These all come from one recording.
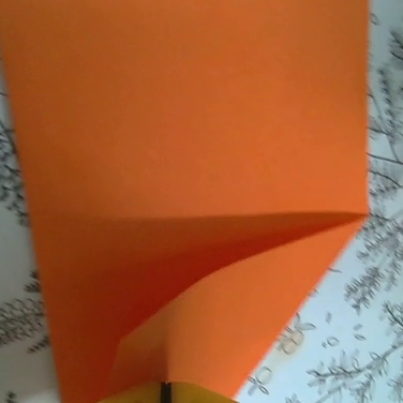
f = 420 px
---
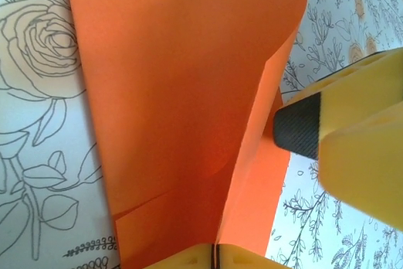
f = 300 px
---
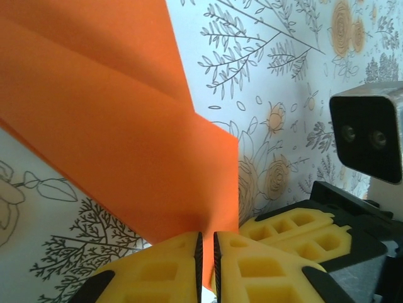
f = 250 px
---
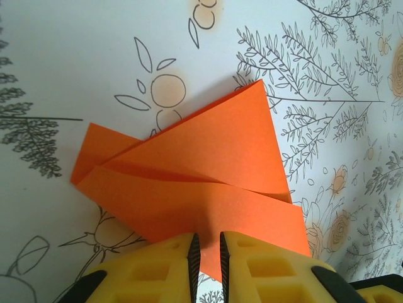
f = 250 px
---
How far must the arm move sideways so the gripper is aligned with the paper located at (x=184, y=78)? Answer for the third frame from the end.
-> 0.4 in left
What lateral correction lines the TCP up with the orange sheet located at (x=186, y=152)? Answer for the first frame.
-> 0.2 in right
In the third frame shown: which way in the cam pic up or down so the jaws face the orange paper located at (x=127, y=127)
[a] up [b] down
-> a
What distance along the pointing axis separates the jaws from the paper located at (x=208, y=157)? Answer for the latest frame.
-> 0.5 in
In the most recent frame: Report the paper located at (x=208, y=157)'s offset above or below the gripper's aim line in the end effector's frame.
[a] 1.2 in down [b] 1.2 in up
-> b
